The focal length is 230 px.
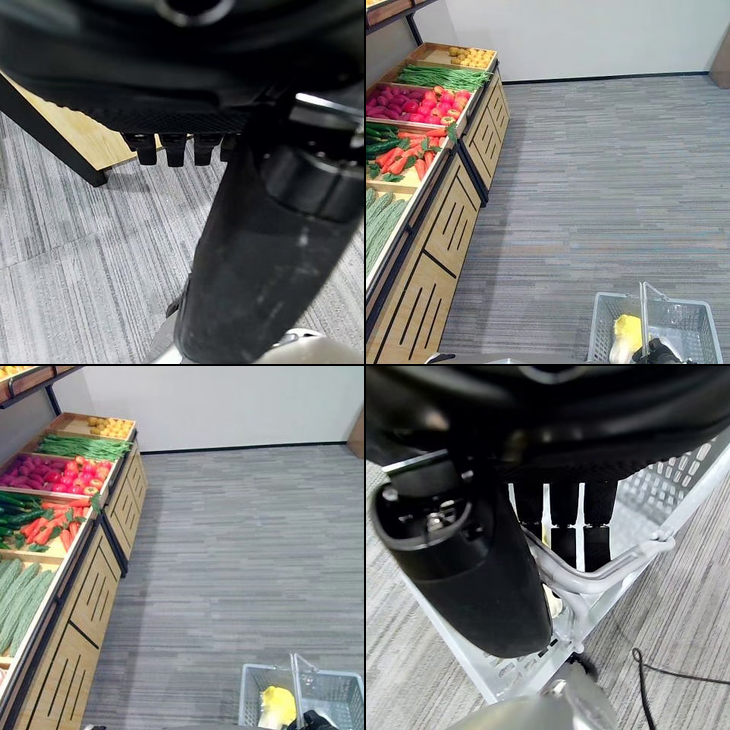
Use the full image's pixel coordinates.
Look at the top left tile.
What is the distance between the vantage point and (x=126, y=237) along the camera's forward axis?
63.3 centimetres

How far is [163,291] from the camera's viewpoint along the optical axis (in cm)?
58.5

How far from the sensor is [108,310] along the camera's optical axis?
0.577 m

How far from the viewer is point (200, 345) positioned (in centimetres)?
9.3

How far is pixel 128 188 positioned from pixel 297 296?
64.4cm

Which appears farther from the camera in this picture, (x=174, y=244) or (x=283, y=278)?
(x=174, y=244)

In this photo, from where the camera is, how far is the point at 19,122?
0.376 metres

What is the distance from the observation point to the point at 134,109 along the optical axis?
6.4cm

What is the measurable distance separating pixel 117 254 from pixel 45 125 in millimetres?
369

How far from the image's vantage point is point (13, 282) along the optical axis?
609mm

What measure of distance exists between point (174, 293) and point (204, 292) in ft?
1.847

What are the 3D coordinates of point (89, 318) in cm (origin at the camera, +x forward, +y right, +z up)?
(57.3, -23.2, -34.3)

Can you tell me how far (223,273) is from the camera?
6.9cm

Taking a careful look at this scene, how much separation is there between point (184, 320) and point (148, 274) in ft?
1.790

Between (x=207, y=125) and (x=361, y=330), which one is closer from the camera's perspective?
(x=207, y=125)

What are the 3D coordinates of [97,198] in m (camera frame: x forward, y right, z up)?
(0.674, -0.244, -0.048)

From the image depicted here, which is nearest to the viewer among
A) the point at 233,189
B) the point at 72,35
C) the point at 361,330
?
the point at 72,35
